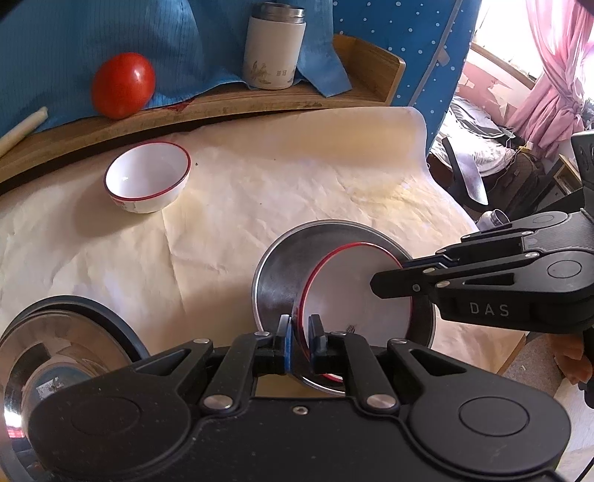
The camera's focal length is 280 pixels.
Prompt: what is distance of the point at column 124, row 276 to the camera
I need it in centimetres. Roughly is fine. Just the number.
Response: 20

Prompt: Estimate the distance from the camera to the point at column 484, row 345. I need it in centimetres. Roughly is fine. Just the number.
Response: 22

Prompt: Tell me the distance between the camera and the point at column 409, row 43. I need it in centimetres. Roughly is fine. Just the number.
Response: 34

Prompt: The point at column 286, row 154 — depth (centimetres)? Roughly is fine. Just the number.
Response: 32

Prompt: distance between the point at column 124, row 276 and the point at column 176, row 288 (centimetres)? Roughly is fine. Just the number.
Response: 5

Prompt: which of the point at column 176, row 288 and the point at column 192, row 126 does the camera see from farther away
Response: point at column 192, row 126

